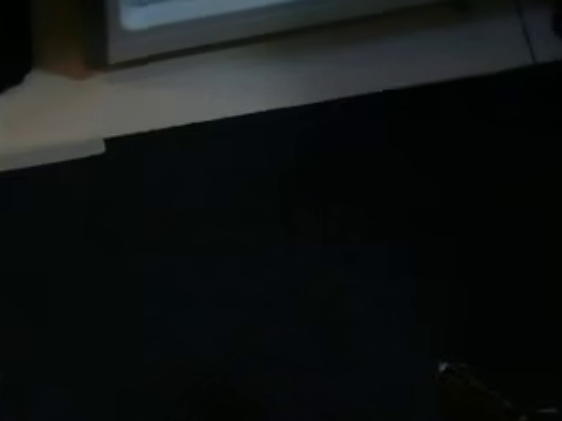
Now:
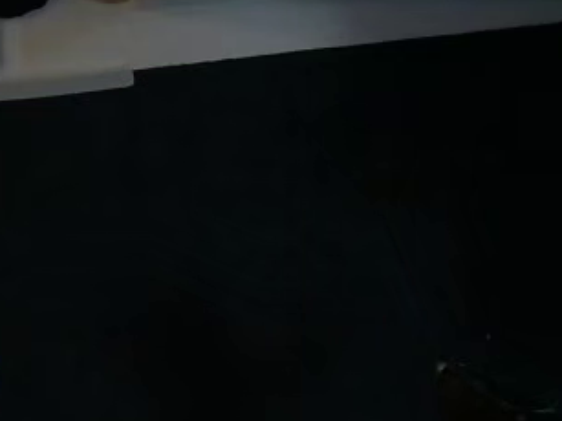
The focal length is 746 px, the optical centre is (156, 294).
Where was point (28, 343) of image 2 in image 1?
[15, 402]
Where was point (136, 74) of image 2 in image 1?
[107, 141]
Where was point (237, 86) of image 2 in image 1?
[202, 148]
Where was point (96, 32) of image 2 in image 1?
[67, 105]
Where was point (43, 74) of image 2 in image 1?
[19, 147]
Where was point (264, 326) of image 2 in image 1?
[242, 373]
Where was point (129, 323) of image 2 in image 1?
[112, 377]
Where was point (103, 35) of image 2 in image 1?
[74, 108]
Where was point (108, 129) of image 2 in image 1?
[83, 194]
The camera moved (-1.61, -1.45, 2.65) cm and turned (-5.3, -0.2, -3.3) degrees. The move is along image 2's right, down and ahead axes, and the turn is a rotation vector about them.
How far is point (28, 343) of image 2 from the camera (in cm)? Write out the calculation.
Same point in image 1: (15, 402)
Lens distortion: small
Without the rotation = (15, 402) rotated by (5.3, 0.2, 3.3) degrees = (15, 324)
Parallax in y = 324 − 343 = -19 px
Pixels from centre = 324 − 294 = 30 px
Depth = (focal length × move down − pixels from centre × move ahead) / parallax = (746 × (-1.45) − 30 × 2.65) / (-19) = (-1081.7 − 79.5) / (-19) = -1161.2 / (-19) = 61.1 cm
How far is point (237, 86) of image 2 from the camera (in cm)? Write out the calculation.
Same point in image 1: (202, 148)
Lens distortion: small
Without the rotation = (202, 148) rotated by (5.3, 0.2, 3.3) degrees = (216, 78)
Parallax in x = 216 − 237 = -21 px
Pixels from centre = 216 − 156 = 60 px
Depth = (focal length × move right − pixels from centre × move ahead) / parallax = (746 × (-1.61) − 60 × 2.65) / (-21) = (-1201.06 − 159) / (-21) = -1360.06 / (-21) = 64.8 cm
